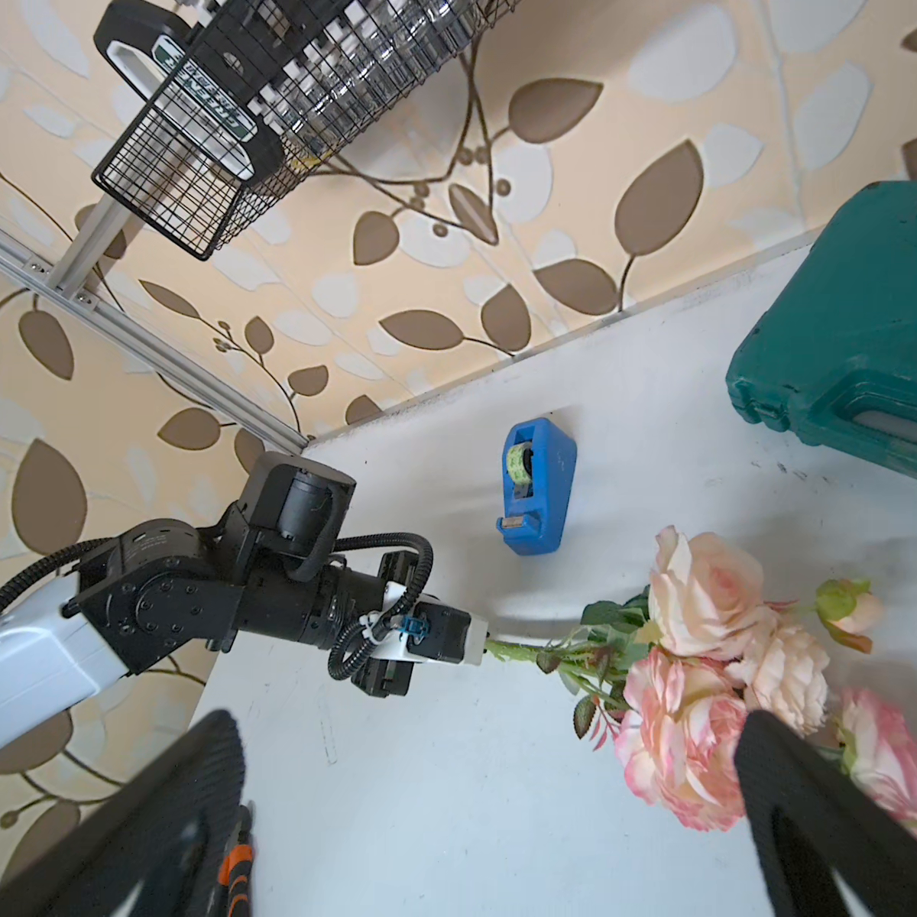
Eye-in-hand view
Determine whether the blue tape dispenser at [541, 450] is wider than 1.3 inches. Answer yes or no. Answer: yes
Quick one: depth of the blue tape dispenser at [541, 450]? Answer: Roughly 19.0 inches from the viewpoint.
